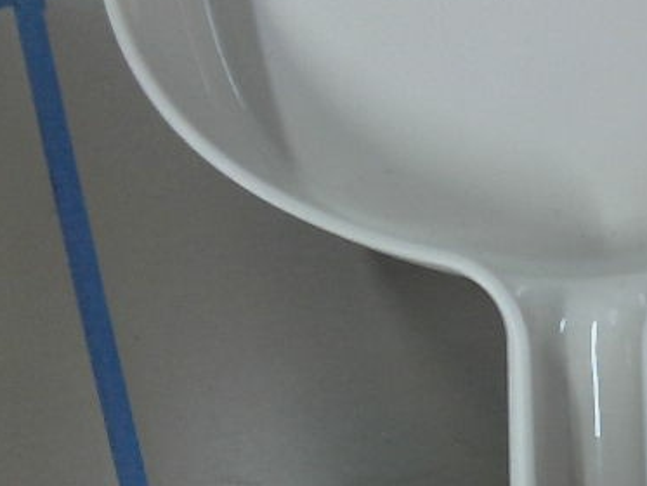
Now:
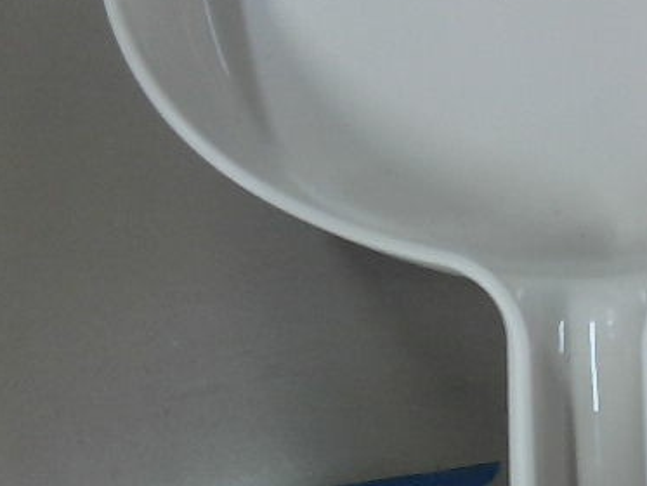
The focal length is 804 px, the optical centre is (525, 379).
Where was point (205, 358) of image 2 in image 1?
[413, 446]
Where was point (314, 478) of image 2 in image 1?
out of view
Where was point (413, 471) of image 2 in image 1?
out of view
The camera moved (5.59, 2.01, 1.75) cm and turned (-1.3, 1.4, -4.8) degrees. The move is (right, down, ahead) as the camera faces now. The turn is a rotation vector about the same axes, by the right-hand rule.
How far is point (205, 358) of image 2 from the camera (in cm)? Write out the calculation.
Match in image 1: (413, 446)
Lens distortion: small
With the camera's turn undone = (413, 446) rotated by (1.3, -1.4, 4.8) degrees = (389, 417)
Shift in x = 389 − 205 = 184 px
Pixels from centre = 389 − 525 = -136 px
Depth = (focal length × move right − pixels from centre × move ahead) ÷ shift = (804 × 5.59 − (-136) × 1.75) ÷ 184 = (4494.36 − (-238)) ÷ 184 = 4732.36 ÷ 184 = 25.7 cm
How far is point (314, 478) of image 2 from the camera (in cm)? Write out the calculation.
Match in image 1: out of view, so can't triangulate
Estimated depth ≈ 25.9 cm
